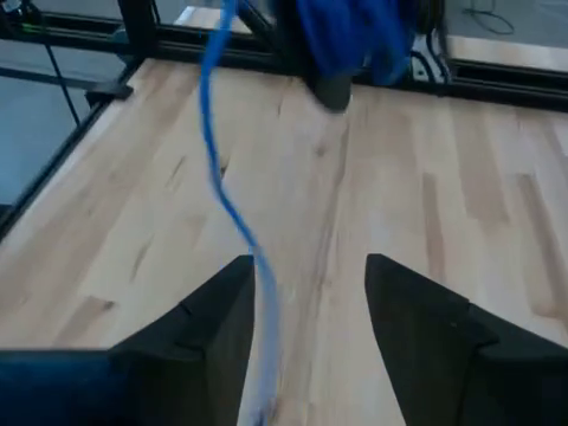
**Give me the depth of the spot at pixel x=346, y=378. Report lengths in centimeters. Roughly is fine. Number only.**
29

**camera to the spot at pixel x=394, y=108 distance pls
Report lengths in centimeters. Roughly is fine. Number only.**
51

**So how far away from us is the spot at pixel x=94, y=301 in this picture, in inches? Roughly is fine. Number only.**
13

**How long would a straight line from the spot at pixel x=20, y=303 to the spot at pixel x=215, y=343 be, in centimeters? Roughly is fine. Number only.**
34

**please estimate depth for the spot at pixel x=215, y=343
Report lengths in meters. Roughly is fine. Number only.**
0.06

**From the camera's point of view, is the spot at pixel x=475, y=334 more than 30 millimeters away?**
yes

